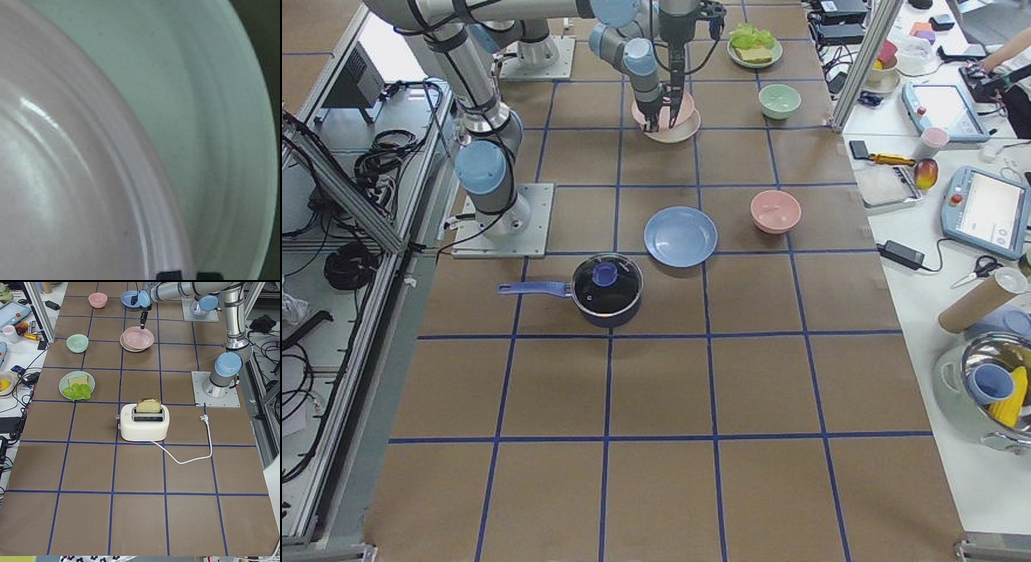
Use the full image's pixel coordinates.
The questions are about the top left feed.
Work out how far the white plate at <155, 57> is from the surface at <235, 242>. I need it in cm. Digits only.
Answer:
7.1
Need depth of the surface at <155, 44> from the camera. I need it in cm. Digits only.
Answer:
20.0
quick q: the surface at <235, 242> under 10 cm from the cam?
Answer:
nope
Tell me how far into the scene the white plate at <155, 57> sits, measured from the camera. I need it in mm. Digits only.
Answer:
201
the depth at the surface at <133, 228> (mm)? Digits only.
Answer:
173
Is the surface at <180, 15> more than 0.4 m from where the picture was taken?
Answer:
nope
